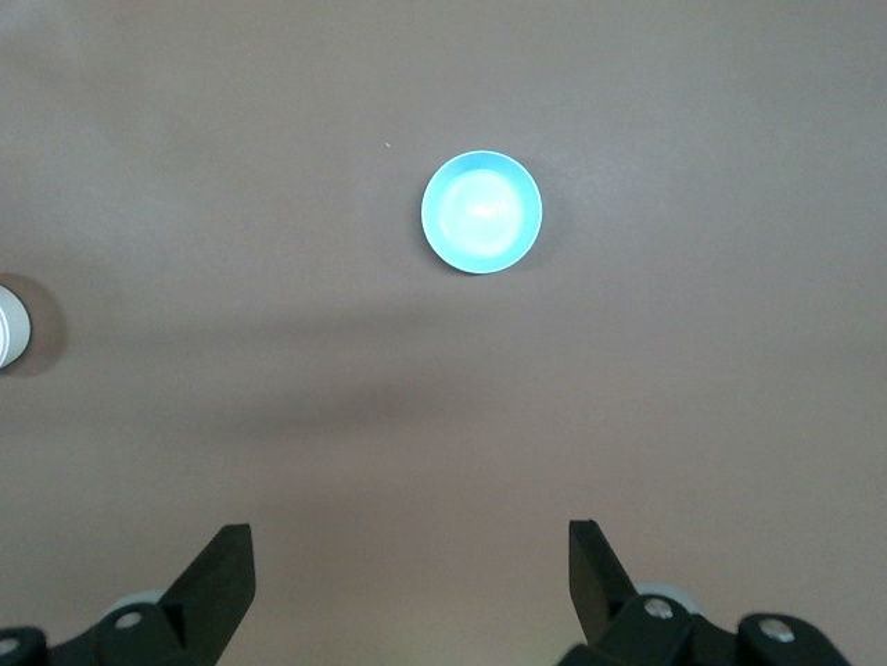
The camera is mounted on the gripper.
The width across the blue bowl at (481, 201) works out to 123 millimetres.
